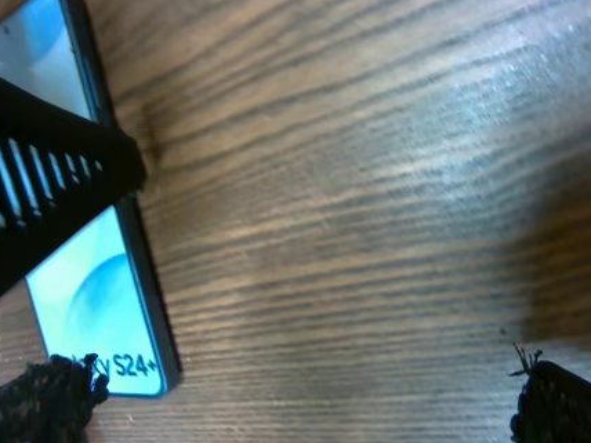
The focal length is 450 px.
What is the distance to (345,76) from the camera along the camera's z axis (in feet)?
0.400

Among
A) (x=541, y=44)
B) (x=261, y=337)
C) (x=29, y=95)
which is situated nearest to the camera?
(x=541, y=44)

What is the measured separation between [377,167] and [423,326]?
46 mm

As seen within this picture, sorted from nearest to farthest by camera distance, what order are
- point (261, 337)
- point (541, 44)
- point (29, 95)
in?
1. point (541, 44)
2. point (29, 95)
3. point (261, 337)

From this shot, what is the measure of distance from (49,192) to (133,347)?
8.2 centimetres

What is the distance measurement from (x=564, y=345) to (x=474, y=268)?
27 millimetres

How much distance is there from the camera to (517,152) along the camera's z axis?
104 mm

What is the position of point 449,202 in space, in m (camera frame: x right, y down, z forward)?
(0.040, -0.005, 0.114)

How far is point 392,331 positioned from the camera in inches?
5.03

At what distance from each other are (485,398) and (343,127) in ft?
0.272

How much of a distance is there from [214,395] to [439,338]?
3.52 inches

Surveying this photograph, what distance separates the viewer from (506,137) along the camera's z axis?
10.5 cm

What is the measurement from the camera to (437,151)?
0.371ft

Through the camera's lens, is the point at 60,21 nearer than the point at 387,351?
No

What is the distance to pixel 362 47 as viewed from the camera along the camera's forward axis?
4.65 inches

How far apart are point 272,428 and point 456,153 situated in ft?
0.365

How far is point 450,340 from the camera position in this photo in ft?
0.393

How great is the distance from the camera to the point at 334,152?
0.127m

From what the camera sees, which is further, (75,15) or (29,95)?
(75,15)

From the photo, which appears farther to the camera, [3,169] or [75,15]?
[75,15]

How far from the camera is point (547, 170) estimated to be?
102mm

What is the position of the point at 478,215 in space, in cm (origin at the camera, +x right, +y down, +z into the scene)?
(4.6, -0.1, 11.1)

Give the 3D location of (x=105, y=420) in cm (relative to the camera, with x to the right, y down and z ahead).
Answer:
(-8.6, 9.0, 20.4)
